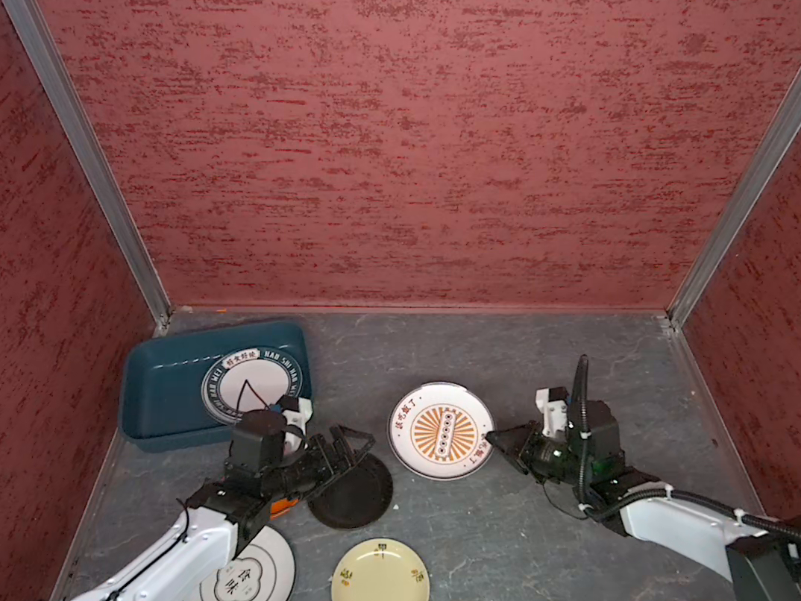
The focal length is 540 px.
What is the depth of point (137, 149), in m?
0.979
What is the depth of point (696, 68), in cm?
87.7
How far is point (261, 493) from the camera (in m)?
0.665
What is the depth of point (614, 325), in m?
1.239
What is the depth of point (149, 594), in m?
0.478
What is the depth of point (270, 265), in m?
1.187
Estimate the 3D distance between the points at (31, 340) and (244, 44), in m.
0.565
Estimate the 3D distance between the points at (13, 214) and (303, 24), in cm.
51.4
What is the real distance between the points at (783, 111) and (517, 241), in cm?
49.1
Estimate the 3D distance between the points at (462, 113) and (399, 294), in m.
0.439
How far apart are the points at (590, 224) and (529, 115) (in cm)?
28.3
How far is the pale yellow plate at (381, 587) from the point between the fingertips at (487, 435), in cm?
29.5
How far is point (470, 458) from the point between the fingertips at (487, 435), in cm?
5.0
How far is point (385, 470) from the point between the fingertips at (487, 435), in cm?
20.1
